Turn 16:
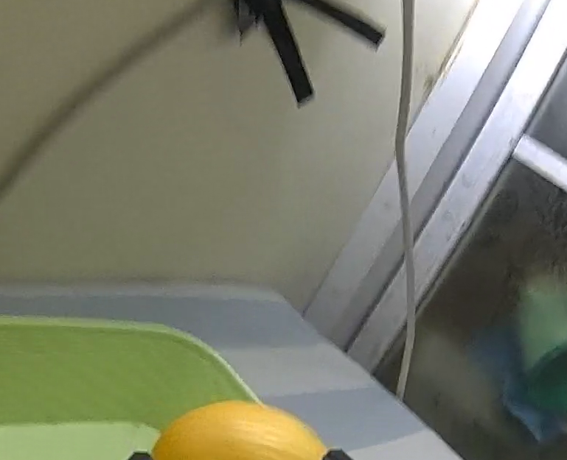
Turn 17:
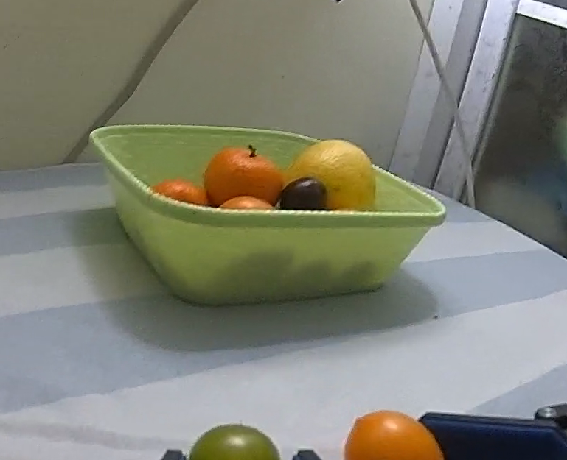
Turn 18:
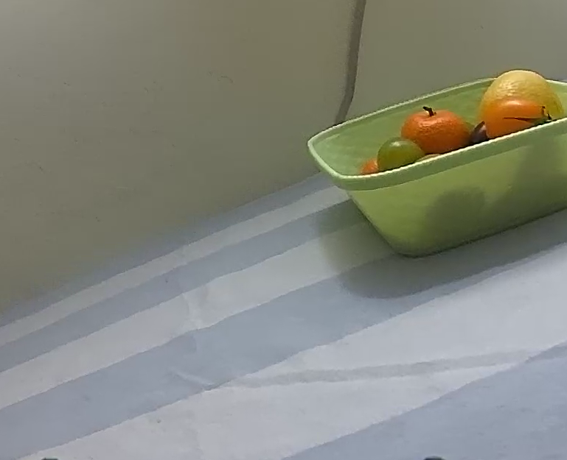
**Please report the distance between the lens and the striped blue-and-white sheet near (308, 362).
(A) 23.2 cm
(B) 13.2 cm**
(A) 23.2 cm

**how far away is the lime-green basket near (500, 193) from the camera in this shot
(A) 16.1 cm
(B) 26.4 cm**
(B) 26.4 cm

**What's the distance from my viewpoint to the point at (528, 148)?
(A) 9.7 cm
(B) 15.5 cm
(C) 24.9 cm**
(C) 24.9 cm

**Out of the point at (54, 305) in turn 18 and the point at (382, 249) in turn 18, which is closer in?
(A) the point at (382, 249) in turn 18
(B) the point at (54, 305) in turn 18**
(A) the point at (382, 249) in turn 18

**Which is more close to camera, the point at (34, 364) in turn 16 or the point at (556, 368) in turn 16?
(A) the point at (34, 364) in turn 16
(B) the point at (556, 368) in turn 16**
(A) the point at (34, 364) in turn 16

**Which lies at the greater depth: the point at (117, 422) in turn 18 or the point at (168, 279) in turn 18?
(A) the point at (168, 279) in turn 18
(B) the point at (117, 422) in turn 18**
(A) the point at (168, 279) in turn 18

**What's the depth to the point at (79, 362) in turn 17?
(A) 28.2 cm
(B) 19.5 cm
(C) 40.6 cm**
(B) 19.5 cm

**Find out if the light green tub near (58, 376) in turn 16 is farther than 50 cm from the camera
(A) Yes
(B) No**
(B) No

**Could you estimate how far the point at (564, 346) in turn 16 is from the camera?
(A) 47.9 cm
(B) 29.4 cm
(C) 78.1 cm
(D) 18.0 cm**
(A) 47.9 cm

